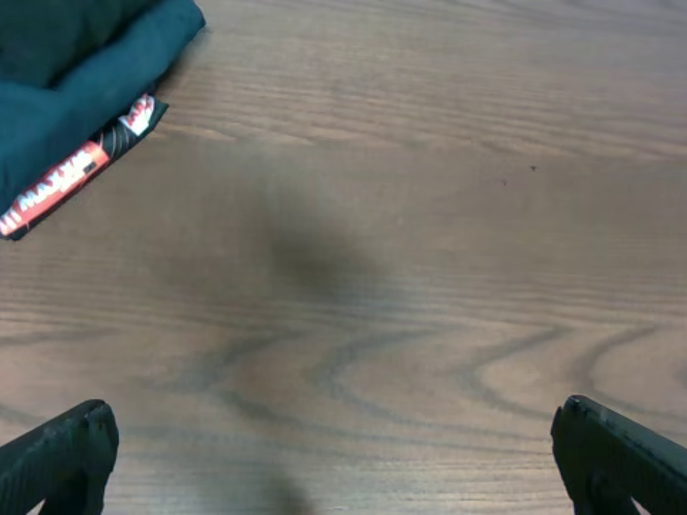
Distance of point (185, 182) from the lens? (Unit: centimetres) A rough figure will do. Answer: About 40 centimetres.
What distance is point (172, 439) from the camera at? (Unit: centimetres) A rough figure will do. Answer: About 32 centimetres.
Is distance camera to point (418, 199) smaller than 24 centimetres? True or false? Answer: False.
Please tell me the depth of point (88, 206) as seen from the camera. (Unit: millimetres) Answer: Approximately 382 millimetres.
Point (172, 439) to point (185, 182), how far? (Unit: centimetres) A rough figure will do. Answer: Somewhere around 21 centimetres.
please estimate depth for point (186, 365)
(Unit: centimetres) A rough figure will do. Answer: Looks like 34 centimetres.
